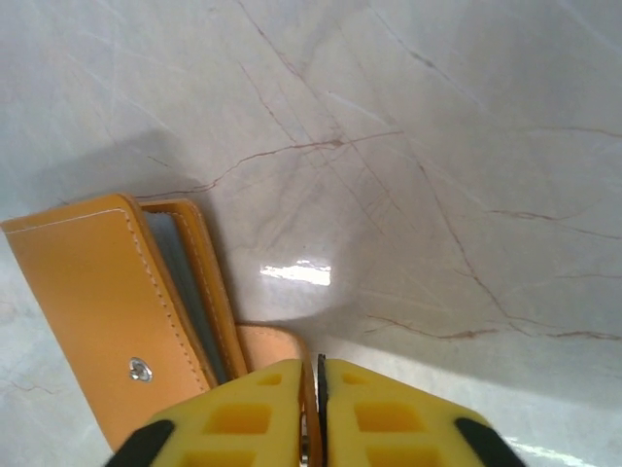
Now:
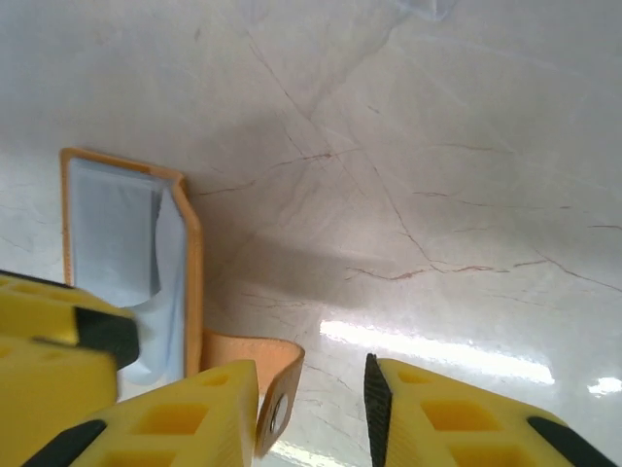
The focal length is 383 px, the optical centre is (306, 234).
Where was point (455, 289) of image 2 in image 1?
[547, 360]
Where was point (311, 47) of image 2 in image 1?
out of view
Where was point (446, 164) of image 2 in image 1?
[558, 165]
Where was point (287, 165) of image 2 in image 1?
[268, 157]
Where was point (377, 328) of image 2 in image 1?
hidden
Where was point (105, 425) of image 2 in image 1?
on the gripper
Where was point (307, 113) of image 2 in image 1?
[299, 67]
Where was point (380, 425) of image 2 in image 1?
on the gripper
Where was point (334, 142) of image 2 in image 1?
[349, 120]
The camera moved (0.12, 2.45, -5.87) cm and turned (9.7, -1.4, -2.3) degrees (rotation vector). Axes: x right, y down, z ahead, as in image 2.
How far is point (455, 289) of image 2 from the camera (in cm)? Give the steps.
Match in image 1: (547, 360)
Lens distortion: small
Without the rotation = (547, 360) rotated by (-9.7, 1.4, 2.3) degrees = (573, 451)
Shift in y = 451 - 289 = 162 px
Pixels from centre = 451 - 234 = 217 px
Depth = (focal length * move down - pixels from centre * move ahead) / shift = (383 * 2.45 - 217 * (-5.87)) / 162 = (938.35 - (-1273.79)) / 162 = 2212.14 / 162 = 13.7 cm
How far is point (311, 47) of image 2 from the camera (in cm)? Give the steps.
Match in image 1: out of view, so can't triangulate
Estimated depth: about 13.9 cm
